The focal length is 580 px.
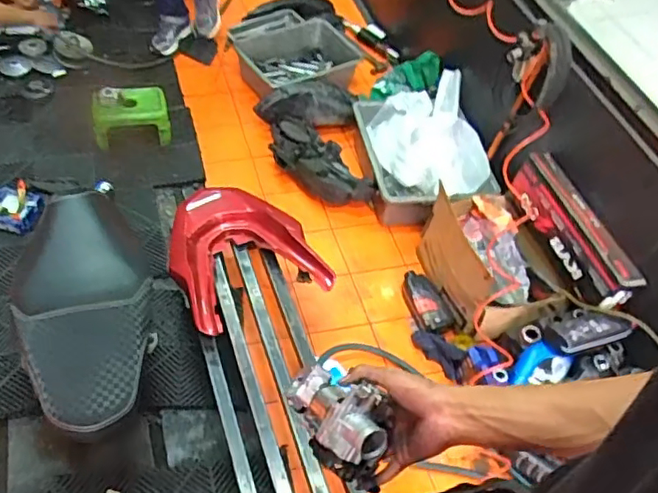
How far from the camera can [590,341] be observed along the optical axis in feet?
5.280

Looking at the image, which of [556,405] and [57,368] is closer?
[556,405]

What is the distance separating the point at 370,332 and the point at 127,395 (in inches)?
33.48

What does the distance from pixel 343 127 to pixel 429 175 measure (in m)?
0.438

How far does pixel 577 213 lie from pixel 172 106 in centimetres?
157.8

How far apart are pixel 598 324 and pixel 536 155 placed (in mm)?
547

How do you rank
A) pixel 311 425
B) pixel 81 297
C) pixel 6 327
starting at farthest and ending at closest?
pixel 6 327 → pixel 81 297 → pixel 311 425

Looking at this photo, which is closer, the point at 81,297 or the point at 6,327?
the point at 81,297

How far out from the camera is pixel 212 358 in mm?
1461

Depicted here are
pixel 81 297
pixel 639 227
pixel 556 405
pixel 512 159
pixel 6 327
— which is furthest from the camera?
pixel 512 159

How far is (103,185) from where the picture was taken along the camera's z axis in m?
1.943

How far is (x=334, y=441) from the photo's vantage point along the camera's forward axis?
62.7 centimetres

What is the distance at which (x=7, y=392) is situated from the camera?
147.8cm

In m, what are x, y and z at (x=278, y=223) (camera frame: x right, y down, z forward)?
(-0.164, -0.066, 1.788)

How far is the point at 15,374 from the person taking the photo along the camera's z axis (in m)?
1.500

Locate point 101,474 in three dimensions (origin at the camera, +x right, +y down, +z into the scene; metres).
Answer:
(-0.606, 0.610, 1.412)

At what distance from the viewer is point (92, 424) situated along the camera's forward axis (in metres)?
1.135

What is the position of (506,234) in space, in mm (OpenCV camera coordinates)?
(514, -25, 1799)

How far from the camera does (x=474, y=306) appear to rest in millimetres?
1781

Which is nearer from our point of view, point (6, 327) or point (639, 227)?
point (6, 327)

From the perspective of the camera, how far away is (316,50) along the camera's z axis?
284.1cm

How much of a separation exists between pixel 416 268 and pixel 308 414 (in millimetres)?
1408

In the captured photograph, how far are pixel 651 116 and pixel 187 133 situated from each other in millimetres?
1575
